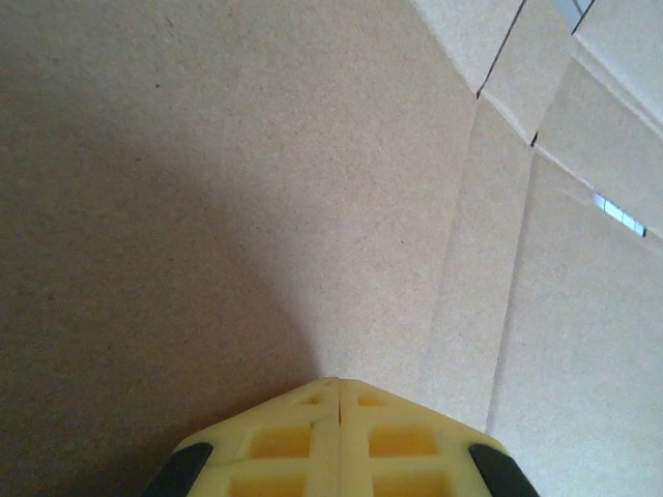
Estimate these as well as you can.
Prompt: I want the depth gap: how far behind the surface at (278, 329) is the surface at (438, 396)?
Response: 47 mm

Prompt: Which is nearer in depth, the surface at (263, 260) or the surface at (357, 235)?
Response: The surface at (263, 260)

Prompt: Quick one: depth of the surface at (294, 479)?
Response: 59 mm

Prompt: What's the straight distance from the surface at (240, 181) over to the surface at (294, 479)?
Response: 55 mm

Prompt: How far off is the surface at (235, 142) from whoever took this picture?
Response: 82 mm

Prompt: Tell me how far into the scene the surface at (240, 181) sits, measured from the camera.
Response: 83 mm

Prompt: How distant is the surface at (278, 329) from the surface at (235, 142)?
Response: 42 mm

